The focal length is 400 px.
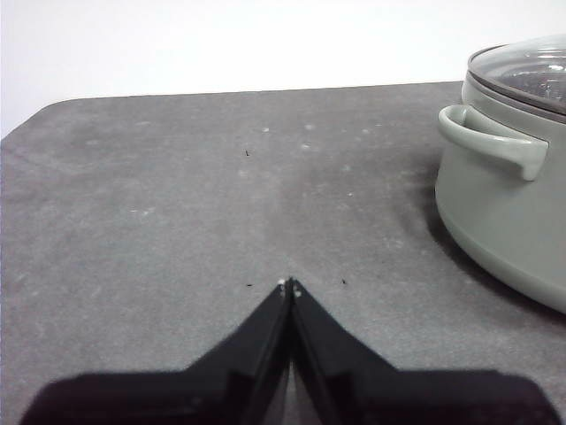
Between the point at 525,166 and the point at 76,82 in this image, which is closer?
the point at 525,166

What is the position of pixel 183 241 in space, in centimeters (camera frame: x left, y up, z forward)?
(9.4, -2.5, 35.5)

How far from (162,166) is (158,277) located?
0.206 metres

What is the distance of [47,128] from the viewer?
0.603m

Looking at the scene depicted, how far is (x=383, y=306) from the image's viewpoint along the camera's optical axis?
0.286m

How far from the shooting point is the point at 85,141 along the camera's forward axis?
55.6 centimetres

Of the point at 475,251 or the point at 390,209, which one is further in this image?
the point at 390,209

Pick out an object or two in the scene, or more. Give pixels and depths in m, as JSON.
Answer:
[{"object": "pot", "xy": [504, 204], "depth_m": 0.260}]

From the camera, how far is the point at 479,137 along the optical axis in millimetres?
233

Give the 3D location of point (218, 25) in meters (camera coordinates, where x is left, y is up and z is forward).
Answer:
(0.120, 0.319, 0.685)

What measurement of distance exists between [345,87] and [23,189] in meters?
0.551

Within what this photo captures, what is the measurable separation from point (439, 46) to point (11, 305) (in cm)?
76.8

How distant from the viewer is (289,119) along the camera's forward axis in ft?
2.034

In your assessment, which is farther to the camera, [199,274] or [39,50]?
[39,50]

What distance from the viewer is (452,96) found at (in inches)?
27.57

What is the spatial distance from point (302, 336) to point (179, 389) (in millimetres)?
44

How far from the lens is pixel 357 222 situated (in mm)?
377

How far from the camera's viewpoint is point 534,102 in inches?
9.08
